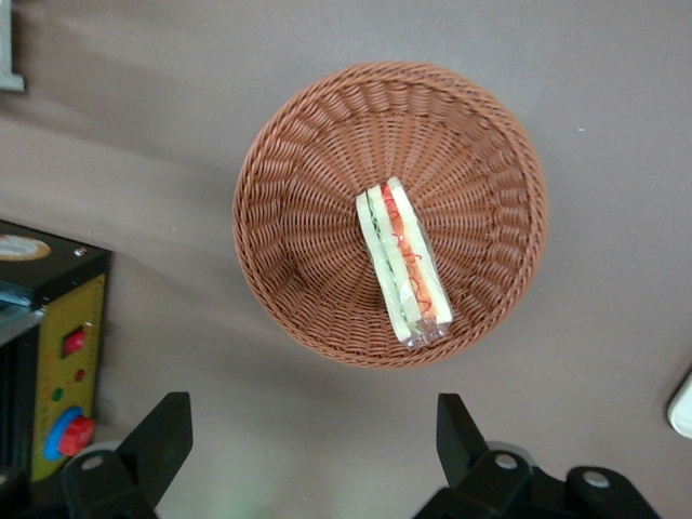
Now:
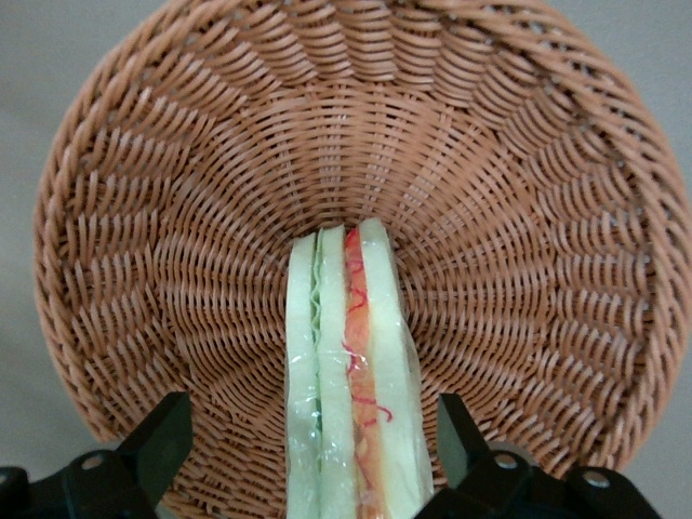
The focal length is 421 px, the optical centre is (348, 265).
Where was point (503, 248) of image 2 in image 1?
[459, 178]
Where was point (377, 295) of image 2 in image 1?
[403, 210]
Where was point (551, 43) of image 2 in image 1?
[455, 85]
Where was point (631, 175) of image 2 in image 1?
[503, 132]
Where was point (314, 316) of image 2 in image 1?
[376, 228]
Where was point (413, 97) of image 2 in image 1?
[399, 115]
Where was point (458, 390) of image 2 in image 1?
[454, 259]
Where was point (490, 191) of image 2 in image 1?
[446, 152]
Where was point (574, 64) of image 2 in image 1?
[467, 91]
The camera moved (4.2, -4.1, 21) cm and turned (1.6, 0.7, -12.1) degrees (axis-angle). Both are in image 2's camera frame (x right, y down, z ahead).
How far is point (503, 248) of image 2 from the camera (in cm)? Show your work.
Match in image 1: (459, 178)
Lens distortion: small
With the camera's turn undone = (459, 178) rotated by (-1.6, -0.7, 12.1) degrees = (467, 215)
Parallax in x = 467 − 503 = -36 px
Pixels from centre = 467 − 348 = 119 px
Depth = (focal length × move right − pixels from centre × move ahead) ÷ parallax = (421 × 4.2 − 119 × 21) ÷ (-36) = (1768.2 − 2499) ÷ (-36) = -730.8 ÷ (-36) = 20.3 cm
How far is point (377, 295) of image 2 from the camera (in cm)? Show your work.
Match in image 1: (403, 210)
Lens distortion: small
With the camera's turn undone = (403, 210) rotated by (-1.6, -0.7, 12.1) degrees = (407, 234)
Parallax in y = 234 − 295 = -61 px
Pixels from centre = 234 − 265 = -31 px
Depth = (focal length × move down − pixels from centre × move ahead) ÷ parallax = (421 × (-4.1) − (-31) × 21) ÷ (-61) = (-1726.1 − (-651)) ÷ (-61) = -1075.1 ÷ (-61) = 17.6 cm
